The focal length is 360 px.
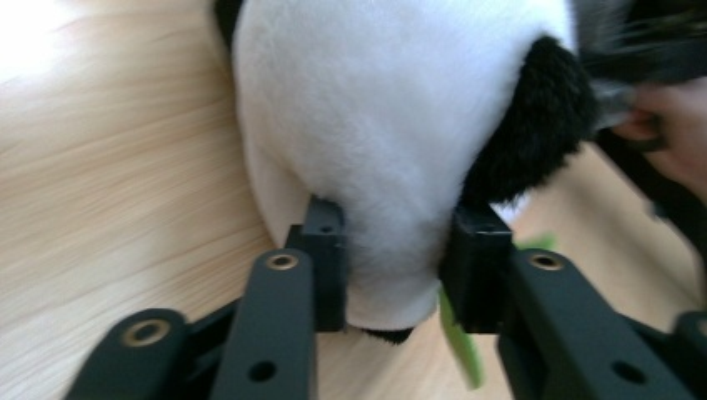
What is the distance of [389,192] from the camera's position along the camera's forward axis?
0.09 m

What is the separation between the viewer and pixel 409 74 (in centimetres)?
8.1

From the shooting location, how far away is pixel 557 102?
0.08 m

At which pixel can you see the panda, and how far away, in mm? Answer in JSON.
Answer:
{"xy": [392, 125], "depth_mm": 85}

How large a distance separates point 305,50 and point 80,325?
109 millimetres

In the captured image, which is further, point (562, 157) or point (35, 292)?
point (35, 292)

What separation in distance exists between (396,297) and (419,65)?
6.2cm

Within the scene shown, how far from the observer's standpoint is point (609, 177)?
0.49 m

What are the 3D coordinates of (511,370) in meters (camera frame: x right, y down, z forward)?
(0.032, 0.034, 0.072)

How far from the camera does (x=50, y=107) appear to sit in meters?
0.15

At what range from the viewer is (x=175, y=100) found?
0.18 m

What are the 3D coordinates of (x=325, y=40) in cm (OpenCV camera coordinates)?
(-0.6, -3.6, 8.2)

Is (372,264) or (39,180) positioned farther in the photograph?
(39,180)

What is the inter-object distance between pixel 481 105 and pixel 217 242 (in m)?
0.12

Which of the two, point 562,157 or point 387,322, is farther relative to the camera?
point 387,322

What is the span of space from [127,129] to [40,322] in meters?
0.09

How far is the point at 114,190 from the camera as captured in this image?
0.461ft

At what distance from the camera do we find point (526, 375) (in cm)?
6.6
